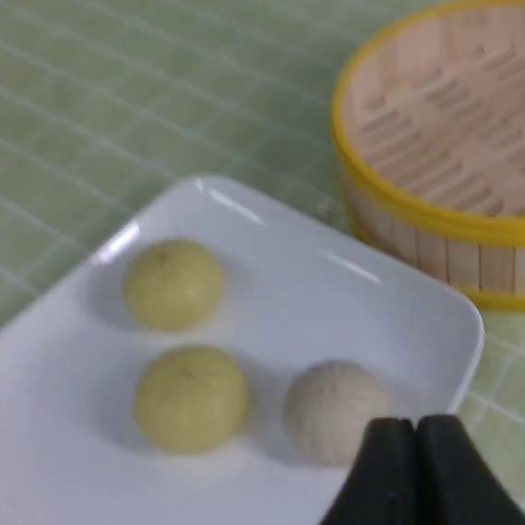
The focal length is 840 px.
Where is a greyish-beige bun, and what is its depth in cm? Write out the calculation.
Position in the image: (334, 409)
Edges: (299, 448), (369, 371)
Span in pixels = √((369 − 299)² + (448 − 371)²) = 104 px
True span ≈ 5.1 cm
Distance from the camera = focal length × true span ÷ span in pixels = 840 × 5.1 ÷ 104 = 41.2 cm
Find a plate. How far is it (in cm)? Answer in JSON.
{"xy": [47, 486], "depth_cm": 42.5}
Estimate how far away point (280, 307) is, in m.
0.49
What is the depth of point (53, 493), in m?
0.42
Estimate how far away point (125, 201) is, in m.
0.57
